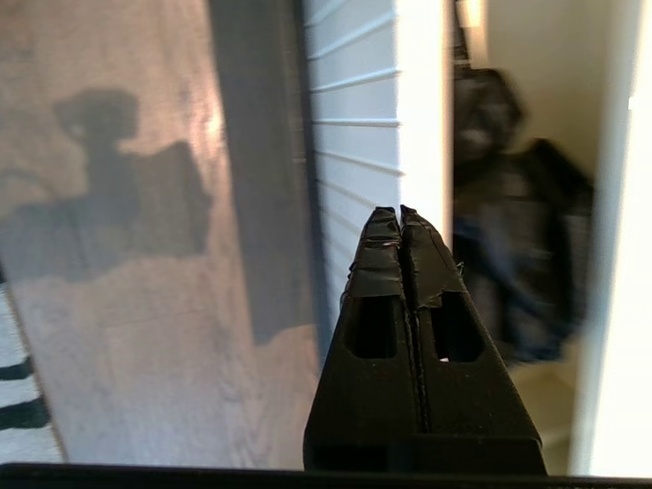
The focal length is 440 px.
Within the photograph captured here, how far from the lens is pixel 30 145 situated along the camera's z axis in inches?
20.15

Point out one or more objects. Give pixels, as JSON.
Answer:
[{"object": "blurred umbrella", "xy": [518, 223]}]

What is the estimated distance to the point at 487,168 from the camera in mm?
261

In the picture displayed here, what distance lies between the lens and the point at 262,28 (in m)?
0.540

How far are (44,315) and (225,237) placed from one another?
0.237 meters

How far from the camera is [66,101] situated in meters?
0.511

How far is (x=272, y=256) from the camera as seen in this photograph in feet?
2.026

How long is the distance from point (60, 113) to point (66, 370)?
32.1 centimetres

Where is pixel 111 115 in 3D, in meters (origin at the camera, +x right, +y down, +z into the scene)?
(-0.250, -0.151, 0.525)

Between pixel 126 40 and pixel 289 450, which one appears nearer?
pixel 126 40

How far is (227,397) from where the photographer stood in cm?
65.7

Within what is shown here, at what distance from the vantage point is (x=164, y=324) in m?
0.603

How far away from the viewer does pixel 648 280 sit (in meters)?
0.246

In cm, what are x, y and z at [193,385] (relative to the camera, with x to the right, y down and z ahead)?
(-19.0, 20.2, 63.7)

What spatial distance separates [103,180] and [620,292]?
54.1cm

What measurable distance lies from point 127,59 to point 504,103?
1.435 ft

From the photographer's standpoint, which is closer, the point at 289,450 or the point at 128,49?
the point at 128,49
